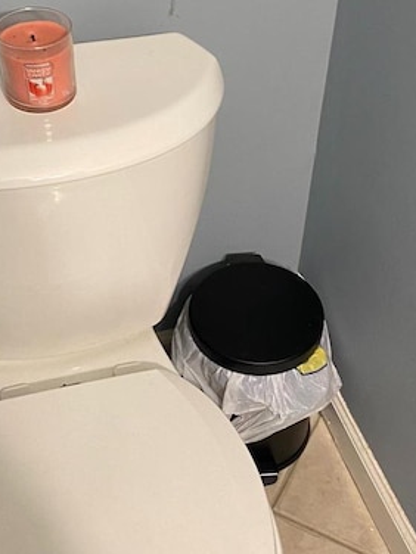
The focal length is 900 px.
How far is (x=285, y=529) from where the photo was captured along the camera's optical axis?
1498mm

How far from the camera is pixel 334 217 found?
56.1 inches

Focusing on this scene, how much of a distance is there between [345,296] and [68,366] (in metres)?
0.48

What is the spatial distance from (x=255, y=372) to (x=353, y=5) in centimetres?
54

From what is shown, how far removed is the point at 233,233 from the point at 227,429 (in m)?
0.47

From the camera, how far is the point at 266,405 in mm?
1390

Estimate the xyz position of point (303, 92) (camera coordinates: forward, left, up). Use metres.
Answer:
(1.35, -0.14, 0.28)

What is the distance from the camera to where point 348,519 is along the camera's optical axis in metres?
1.51

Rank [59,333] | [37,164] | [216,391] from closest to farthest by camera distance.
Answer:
[37,164]
[59,333]
[216,391]

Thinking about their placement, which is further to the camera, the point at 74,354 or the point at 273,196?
the point at 273,196

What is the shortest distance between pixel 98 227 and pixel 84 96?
0.16 meters

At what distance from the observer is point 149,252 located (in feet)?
3.74

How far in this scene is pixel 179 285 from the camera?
5.12 feet

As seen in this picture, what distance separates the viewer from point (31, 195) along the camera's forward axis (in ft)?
3.29

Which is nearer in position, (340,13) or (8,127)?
(8,127)

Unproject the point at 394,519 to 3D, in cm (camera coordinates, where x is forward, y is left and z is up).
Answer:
(143, -29, -37)

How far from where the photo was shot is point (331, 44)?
51.2 inches

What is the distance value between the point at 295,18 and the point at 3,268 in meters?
0.54

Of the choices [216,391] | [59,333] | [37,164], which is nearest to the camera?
[37,164]

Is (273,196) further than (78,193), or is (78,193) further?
(273,196)

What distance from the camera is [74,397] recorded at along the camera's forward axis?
3.69 feet

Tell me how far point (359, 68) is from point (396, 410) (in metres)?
0.51

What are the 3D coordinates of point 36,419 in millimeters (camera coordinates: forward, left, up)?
(1097, 207, -170)
